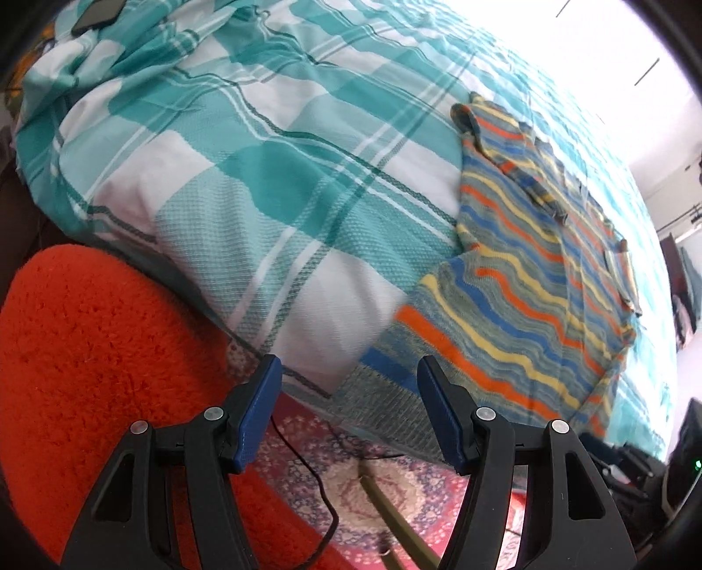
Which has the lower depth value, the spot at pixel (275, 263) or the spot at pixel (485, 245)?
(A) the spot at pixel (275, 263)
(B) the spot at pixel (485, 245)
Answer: (A) the spot at pixel (275, 263)
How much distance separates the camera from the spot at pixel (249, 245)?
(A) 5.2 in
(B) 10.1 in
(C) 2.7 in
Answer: (A) 5.2 in
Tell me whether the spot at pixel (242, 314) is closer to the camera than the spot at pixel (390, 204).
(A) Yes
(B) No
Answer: (A) Yes
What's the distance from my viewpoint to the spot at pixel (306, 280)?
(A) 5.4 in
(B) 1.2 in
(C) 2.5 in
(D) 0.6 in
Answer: (A) 5.4 in
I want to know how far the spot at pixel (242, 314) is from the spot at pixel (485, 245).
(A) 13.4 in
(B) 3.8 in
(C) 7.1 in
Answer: (C) 7.1 in
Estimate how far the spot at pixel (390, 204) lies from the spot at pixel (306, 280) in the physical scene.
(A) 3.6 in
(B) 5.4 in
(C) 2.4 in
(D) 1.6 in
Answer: (A) 3.6 in
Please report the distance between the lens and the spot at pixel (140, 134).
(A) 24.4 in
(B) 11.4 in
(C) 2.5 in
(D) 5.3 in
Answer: (D) 5.3 in
